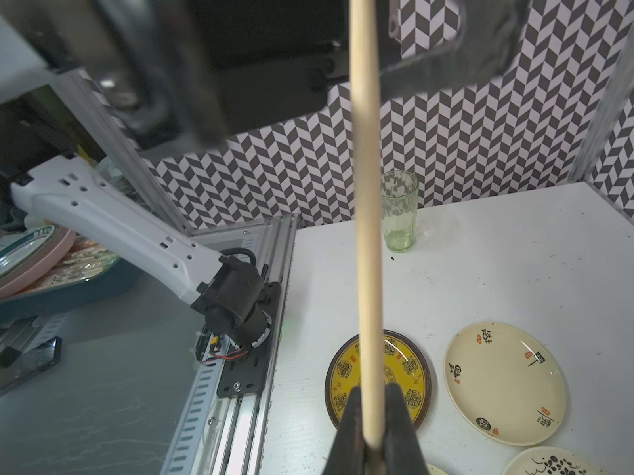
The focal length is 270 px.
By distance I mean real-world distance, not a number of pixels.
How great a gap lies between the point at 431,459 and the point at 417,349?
128mm

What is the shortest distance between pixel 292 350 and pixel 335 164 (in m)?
0.373

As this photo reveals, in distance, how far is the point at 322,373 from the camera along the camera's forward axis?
410mm

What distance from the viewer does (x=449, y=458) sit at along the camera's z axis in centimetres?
29.2

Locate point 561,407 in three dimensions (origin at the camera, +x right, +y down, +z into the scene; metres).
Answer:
(0.309, 0.202, 0.281)

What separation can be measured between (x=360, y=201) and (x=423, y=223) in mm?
579

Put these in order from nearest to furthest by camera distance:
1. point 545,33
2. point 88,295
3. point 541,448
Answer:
point 541,448 → point 545,33 → point 88,295

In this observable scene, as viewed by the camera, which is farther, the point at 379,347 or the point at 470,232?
the point at 470,232

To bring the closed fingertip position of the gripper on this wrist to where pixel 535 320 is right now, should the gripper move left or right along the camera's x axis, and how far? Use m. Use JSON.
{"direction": "right", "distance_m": 0.338}

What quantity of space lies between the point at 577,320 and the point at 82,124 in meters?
0.904

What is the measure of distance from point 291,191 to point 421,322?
0.404 m

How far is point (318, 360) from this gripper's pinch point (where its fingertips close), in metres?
0.360

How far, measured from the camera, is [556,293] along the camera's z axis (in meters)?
0.395

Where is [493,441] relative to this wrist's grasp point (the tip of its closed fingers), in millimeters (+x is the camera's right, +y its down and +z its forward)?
(203, 185, 199)

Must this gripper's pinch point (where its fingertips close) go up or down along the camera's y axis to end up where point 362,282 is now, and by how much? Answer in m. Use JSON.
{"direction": "up", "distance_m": 0.044}

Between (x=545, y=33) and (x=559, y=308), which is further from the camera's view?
(x=545, y=33)

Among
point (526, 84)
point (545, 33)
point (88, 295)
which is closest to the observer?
point (545, 33)

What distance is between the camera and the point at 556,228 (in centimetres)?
48.9

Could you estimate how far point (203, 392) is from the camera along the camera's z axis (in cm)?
44.0

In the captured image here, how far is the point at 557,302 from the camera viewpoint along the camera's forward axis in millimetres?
385

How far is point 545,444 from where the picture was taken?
27.1 centimetres

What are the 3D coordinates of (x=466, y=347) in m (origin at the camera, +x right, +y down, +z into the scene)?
(0.230, 0.157, 0.369)

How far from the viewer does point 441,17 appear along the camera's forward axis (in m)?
0.438

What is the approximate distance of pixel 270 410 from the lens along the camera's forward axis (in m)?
0.395

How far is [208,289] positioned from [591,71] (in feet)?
2.480

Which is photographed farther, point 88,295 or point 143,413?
point 88,295

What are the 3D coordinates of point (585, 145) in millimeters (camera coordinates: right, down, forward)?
(609, -199, 518)
